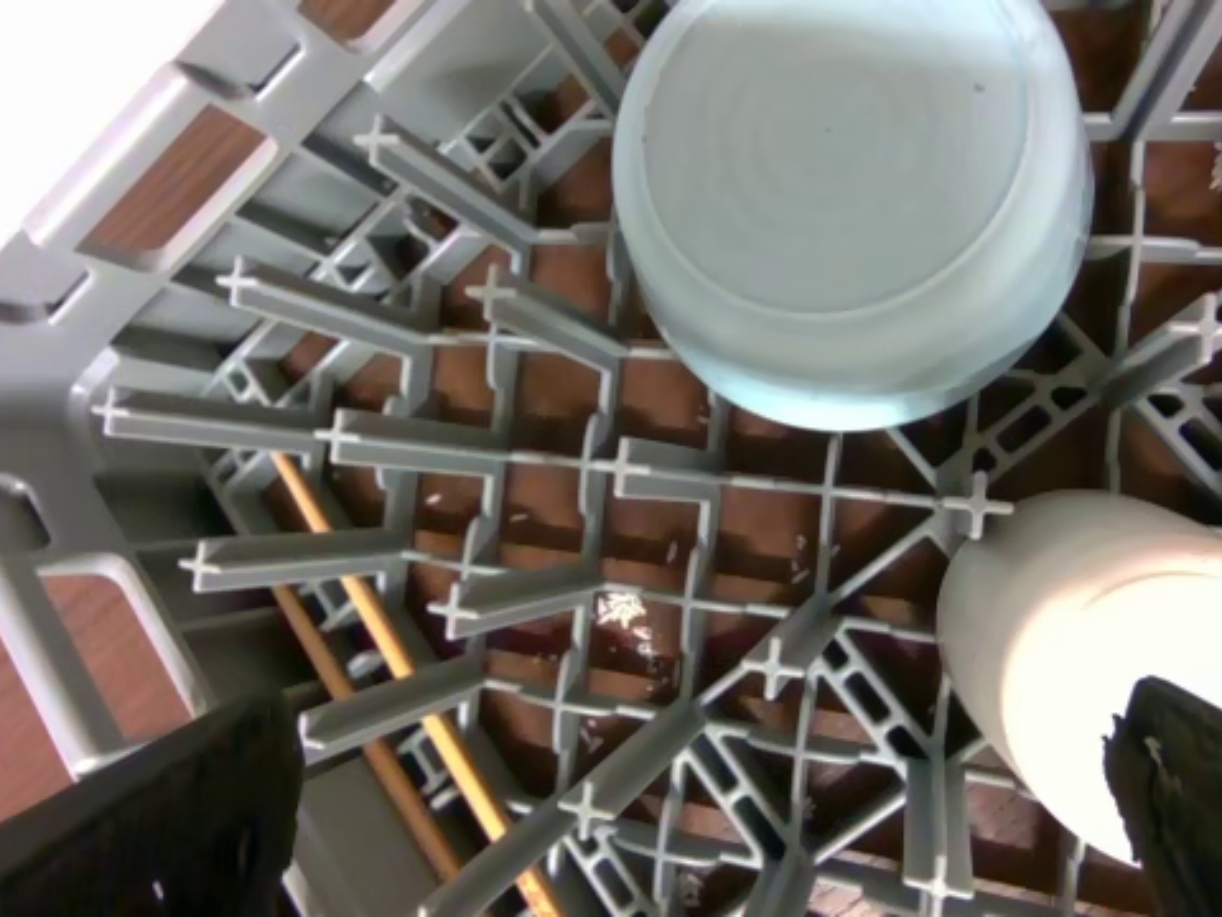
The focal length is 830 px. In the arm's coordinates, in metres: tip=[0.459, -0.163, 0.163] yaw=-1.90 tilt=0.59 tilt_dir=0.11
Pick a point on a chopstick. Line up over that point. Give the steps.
Chopstick: at (477, 793)
Where the gripper would land: (814, 647)
Gap right in the picture ≈ -0.113 m
Gap up in the picture ≈ -0.056 m
Picture right, in the arm's axes = (cos(yaw), sin(yaw)) = (cos(-1.90), sin(-1.90)) = (-0.323, -0.946)
Picture up, in the arm's axes = (-sin(yaw), cos(yaw)) = (0.946, -0.323)
Move = gap right × picture right + gap up × picture up = -0.113 × (-0.323, -0.946) + (-0.056) × (0.946, -0.323) = (-0.016, 0.125) m
Goal = tip + move = (0.459, -0.163) + (-0.016, 0.125) = (0.443, -0.038) m
Length of the move = √((-0.016)² + 0.125²) = 0.126 m
Lined up before the move (within 0.02 m)? 0.126 ≥ 0.02, so no
